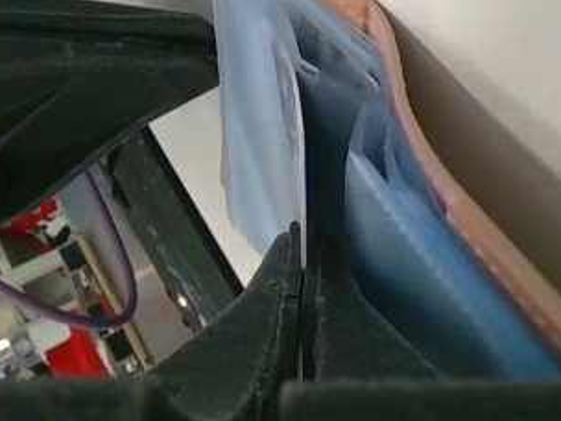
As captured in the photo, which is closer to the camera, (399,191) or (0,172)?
(399,191)

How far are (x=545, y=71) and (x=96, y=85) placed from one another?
12.2cm

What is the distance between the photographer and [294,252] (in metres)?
0.13

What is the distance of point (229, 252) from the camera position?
0.29 m

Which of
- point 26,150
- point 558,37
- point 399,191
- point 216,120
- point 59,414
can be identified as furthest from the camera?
point 216,120

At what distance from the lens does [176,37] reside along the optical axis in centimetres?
18.3

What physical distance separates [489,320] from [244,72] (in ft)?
0.30

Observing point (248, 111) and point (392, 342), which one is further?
point (248, 111)

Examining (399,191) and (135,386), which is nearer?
(135,386)

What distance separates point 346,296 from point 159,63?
0.313ft

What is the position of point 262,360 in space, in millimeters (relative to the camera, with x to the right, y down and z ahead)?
(-2, 17, 85)

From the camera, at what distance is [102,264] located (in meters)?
0.72

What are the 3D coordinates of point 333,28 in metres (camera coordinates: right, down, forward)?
(0.009, -0.032, 0.127)

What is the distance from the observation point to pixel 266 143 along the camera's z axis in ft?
0.56

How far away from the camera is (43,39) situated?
0.570 ft

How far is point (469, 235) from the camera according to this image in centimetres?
10.2

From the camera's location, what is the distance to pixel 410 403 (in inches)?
1.32

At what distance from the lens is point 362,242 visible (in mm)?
120

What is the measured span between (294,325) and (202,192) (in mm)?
188

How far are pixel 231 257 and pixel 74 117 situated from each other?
0.11 meters

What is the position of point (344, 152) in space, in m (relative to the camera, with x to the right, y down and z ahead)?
(0.012, -0.011, 0.134)

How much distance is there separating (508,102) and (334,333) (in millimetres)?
42

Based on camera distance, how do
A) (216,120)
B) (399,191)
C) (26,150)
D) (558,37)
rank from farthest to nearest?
(216,120)
(26,150)
(399,191)
(558,37)
